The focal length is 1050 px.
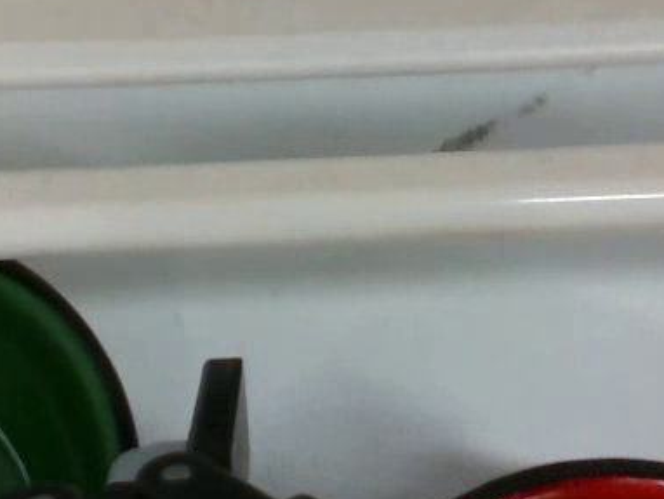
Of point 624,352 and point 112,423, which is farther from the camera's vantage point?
point 624,352

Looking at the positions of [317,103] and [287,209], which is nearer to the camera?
[287,209]

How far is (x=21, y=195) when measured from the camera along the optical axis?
0.243 metres

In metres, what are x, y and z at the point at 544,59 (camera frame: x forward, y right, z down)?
(0.219, 0.044, -0.039)

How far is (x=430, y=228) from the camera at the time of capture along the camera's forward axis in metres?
0.247

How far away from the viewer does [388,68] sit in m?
0.214

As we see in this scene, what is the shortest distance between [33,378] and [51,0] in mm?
101

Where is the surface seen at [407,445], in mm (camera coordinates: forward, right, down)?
(311, 22, 58)

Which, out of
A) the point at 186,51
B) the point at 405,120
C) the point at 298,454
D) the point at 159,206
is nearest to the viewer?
the point at 186,51

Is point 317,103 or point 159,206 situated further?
point 317,103

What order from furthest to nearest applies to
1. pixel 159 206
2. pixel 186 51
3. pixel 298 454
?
pixel 298 454 → pixel 159 206 → pixel 186 51

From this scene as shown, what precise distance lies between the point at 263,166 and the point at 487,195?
0.175 ft

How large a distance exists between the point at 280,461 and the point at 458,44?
0.475 feet

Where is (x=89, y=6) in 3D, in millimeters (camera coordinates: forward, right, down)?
(221, -51, -51)

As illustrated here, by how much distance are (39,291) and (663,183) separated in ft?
0.501

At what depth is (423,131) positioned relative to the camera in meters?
0.348

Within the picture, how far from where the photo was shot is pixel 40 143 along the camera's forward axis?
351mm

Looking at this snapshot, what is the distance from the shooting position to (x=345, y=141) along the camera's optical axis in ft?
1.139

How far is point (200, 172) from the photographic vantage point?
24.9 cm

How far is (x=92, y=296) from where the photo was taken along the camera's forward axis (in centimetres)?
32.7

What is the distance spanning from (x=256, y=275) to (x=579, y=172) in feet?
0.386

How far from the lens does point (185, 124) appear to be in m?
0.351

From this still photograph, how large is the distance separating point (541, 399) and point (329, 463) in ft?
0.218
